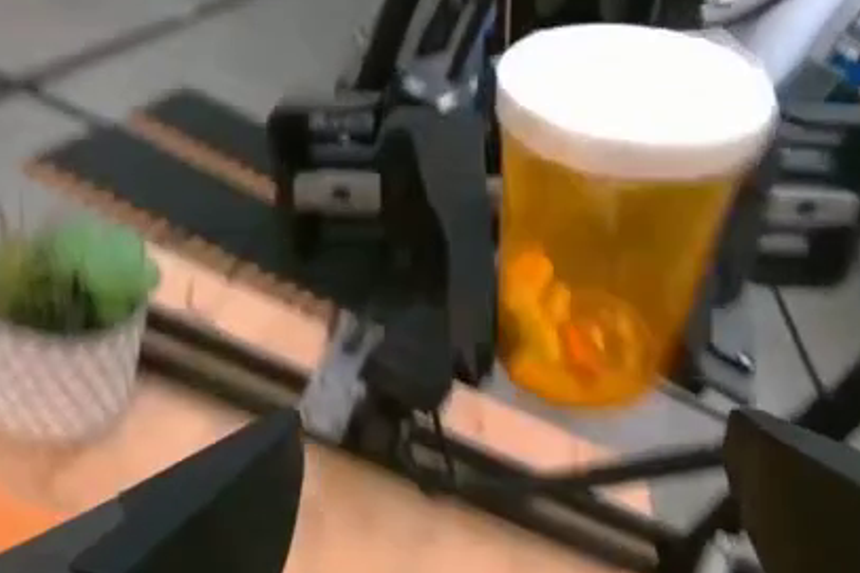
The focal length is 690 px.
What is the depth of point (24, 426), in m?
0.55
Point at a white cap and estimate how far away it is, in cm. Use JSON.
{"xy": [632, 102], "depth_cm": 10.9}
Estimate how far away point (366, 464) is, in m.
0.70
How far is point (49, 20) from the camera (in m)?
2.77
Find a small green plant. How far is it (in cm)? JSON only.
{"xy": [64, 275], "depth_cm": 50.8}
